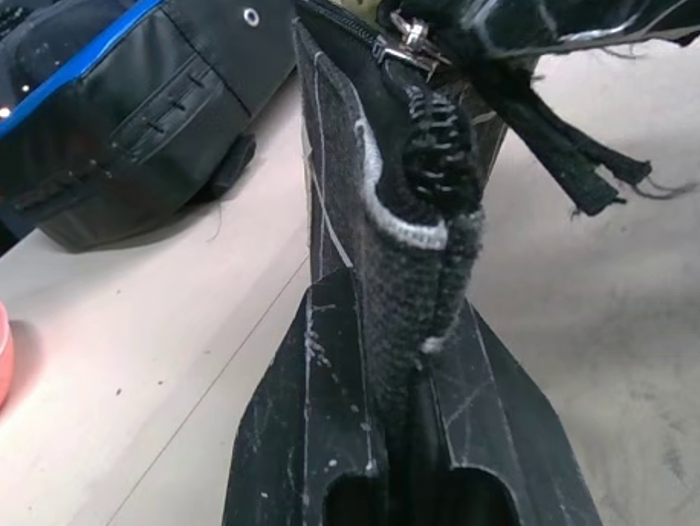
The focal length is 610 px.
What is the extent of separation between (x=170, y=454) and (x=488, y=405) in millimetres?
185

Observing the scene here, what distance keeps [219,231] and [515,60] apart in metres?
0.311

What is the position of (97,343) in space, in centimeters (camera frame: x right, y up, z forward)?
(-13.9, -4.4, 32.5)

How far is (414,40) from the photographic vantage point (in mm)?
77

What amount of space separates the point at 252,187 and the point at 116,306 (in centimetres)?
11.7

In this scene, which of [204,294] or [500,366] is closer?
[500,366]

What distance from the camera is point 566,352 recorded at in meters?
0.172

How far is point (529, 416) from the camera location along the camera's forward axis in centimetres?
6.4

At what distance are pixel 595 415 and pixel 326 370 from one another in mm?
111

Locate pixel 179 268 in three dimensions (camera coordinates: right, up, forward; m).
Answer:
(-0.101, -0.003, 0.353)

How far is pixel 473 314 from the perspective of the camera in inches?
2.90

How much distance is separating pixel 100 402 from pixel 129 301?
8.6cm

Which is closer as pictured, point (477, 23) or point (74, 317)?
point (477, 23)

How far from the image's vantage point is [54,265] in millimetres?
465

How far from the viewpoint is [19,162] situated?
40.6cm

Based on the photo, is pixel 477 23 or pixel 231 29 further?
pixel 231 29

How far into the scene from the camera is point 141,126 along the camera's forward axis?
14.13 inches

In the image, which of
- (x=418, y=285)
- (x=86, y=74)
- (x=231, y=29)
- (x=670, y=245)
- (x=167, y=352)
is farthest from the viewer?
(x=231, y=29)

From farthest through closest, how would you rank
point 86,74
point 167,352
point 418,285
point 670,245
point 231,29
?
point 231,29 > point 86,74 > point 167,352 > point 670,245 > point 418,285

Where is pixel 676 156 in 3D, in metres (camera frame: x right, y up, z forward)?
(0.116, 0.038, 0.221)

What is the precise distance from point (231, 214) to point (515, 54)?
0.325 meters

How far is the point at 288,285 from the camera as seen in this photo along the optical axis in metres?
0.280

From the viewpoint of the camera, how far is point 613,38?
2.83 inches
